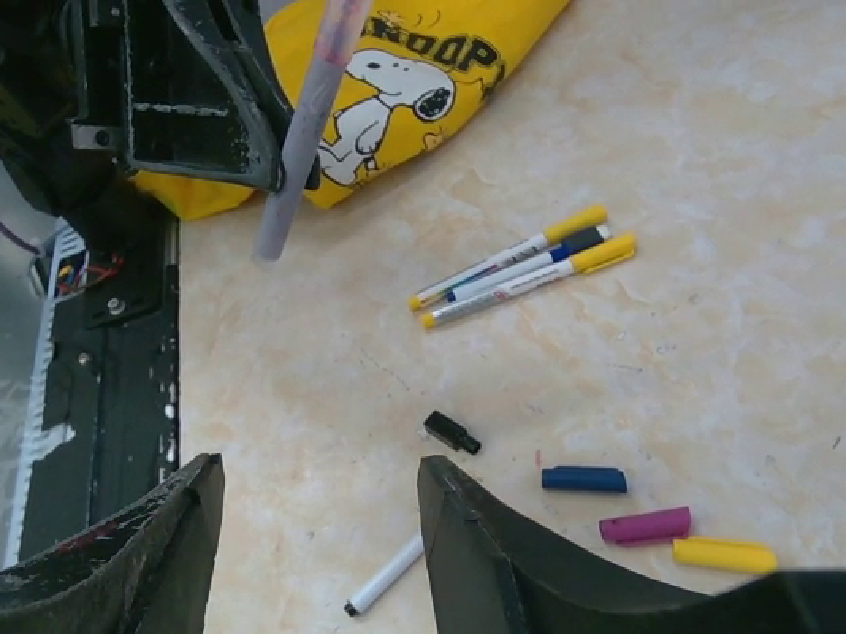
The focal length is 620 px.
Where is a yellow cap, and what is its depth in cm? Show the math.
Location: (618, 249)
Opposite edges: (573, 268), (634, 242)
Apparent size = √((634 − 573)² + (268 − 242)²) = 66 px
Physical size ≈ 4.0 cm
Depth = focal length × physical size ÷ apparent size = 620 × 4.0 ÷ 66 = 37.6 cm
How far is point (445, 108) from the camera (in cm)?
46.9
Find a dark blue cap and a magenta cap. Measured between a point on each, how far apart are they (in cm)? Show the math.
Dark blue cap: at (558, 479), depth ≈ 32.5 cm
Magenta cap: at (667, 523), depth ≈ 29.7 cm
Gap in the image plane ≈ 4.7 cm
Depth gap = 32.5 − 29.7 = 2.8 cm
Total distance = √(gap in the image plane² + depth gap²) = √(4.7² + 2.8²) = 5.5 cm
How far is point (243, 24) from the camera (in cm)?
23.0
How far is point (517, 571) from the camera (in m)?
0.080
